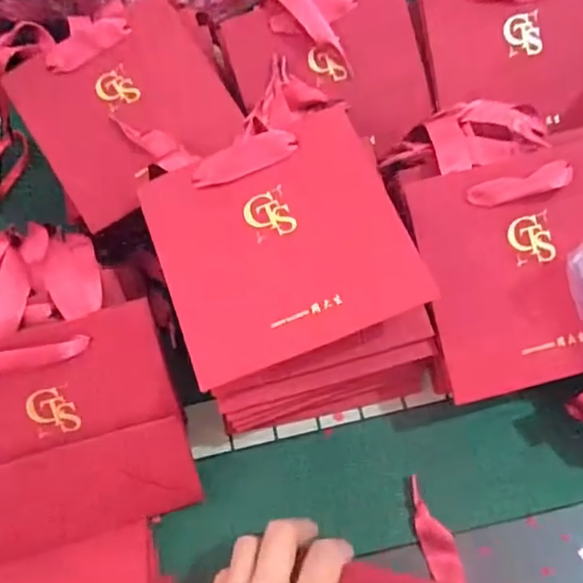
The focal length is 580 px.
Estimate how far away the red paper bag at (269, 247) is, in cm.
34.3
